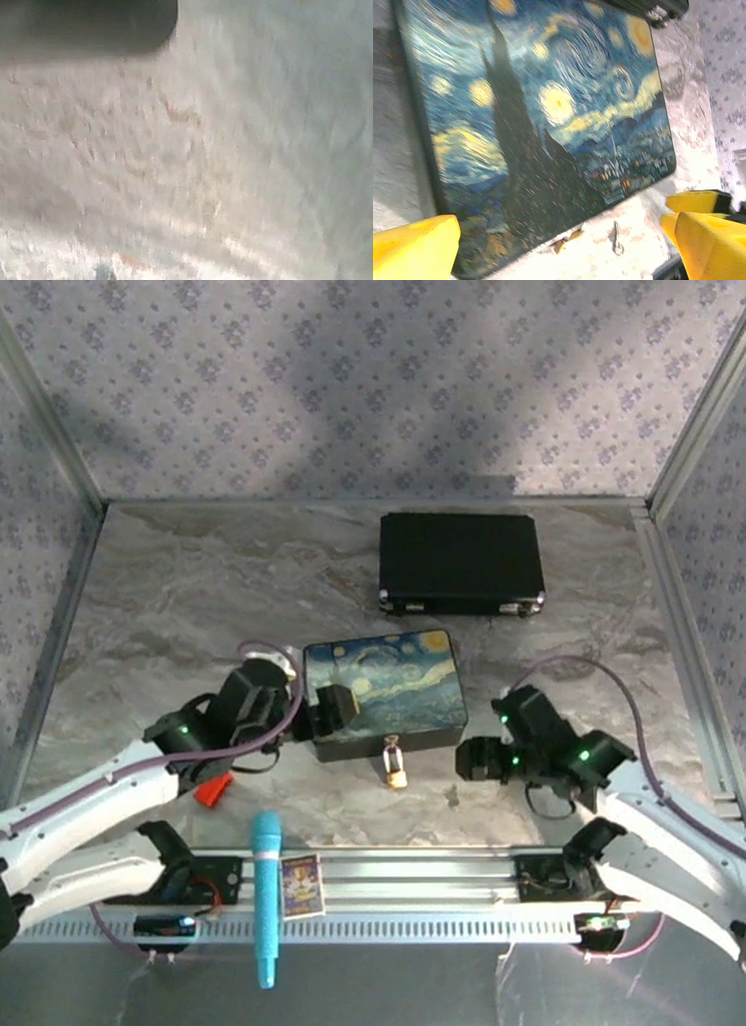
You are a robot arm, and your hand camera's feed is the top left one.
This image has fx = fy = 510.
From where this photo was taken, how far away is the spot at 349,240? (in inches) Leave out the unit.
5.2
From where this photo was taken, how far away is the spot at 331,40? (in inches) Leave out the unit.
5.1
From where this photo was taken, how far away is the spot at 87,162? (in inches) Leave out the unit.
6.1
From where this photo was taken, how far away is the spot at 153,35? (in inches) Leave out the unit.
5.4
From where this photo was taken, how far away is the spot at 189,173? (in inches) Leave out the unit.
5.7
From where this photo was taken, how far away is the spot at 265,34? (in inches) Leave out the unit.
5.3
